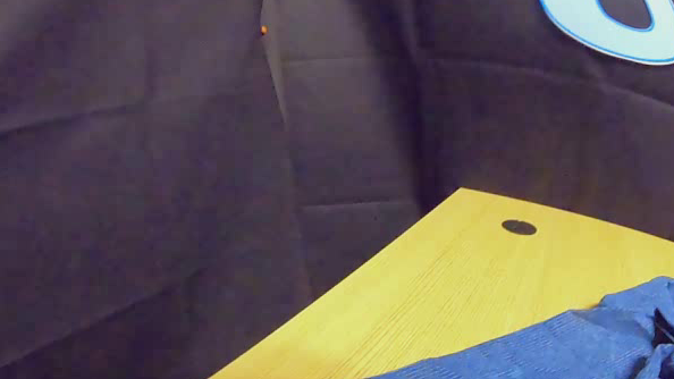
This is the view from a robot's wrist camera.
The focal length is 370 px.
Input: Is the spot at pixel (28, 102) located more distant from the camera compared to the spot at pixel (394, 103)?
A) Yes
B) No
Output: B
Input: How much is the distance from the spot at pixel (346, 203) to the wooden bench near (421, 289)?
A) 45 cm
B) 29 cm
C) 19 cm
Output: A
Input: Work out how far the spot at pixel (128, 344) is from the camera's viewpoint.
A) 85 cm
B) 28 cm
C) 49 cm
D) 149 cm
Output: C
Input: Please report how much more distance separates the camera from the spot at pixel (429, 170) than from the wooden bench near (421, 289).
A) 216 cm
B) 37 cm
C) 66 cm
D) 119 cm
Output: B
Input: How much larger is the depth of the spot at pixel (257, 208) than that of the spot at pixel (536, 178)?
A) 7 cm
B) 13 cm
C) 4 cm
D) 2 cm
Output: B
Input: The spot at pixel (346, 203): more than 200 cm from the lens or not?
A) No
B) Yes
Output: A
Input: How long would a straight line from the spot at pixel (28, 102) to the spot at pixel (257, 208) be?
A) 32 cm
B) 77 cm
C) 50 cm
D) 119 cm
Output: C
